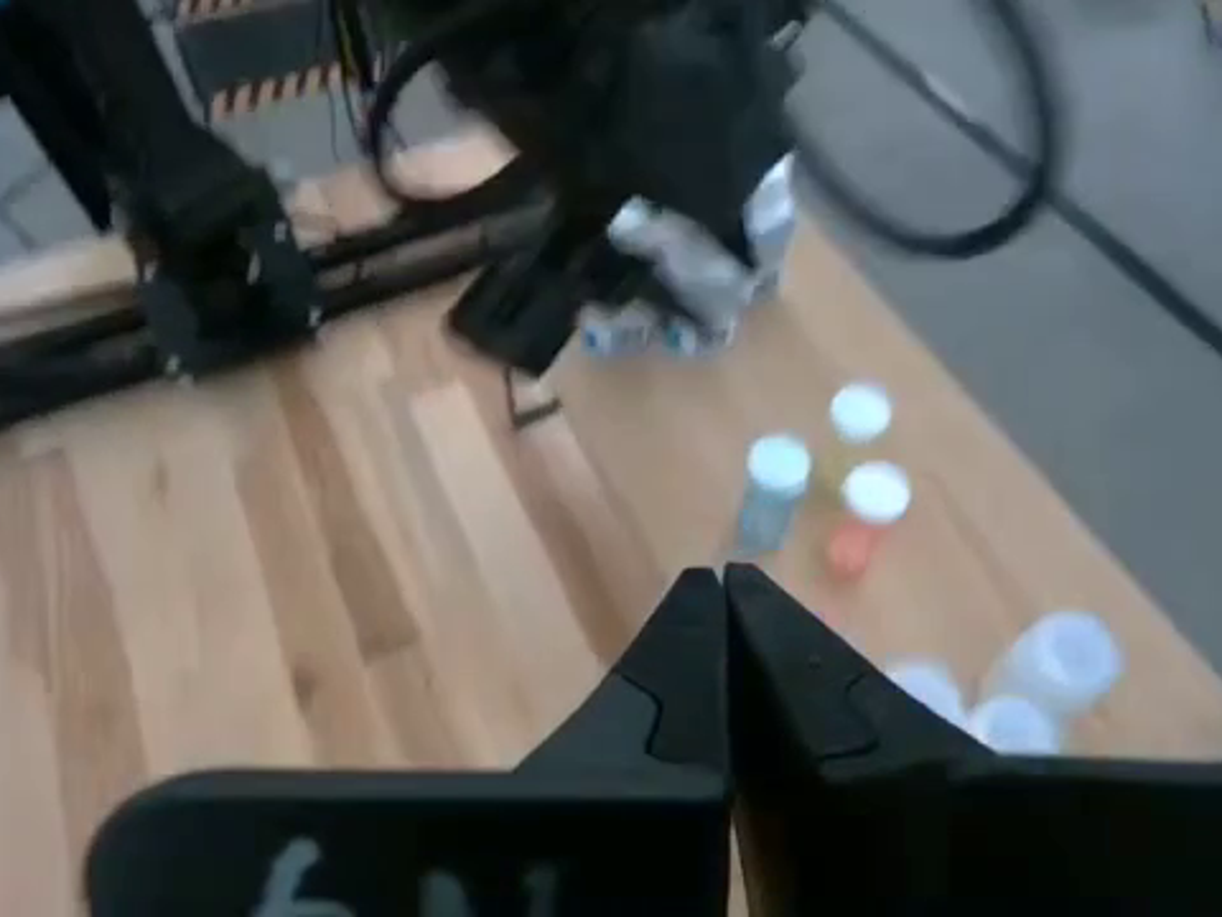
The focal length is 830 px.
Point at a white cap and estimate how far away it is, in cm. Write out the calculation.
Position in the image: (879, 482)
Edge pixels: (841, 492), (910, 492)
Apparent size = 910 - 841 = 69 px
True size ~ 2.9 cm
Distance = focal length * true size / apparent size = 830 * 2.9 / 69 = 34.9 cm
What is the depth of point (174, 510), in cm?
57.7
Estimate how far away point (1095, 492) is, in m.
1.54
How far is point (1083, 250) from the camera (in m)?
1.90
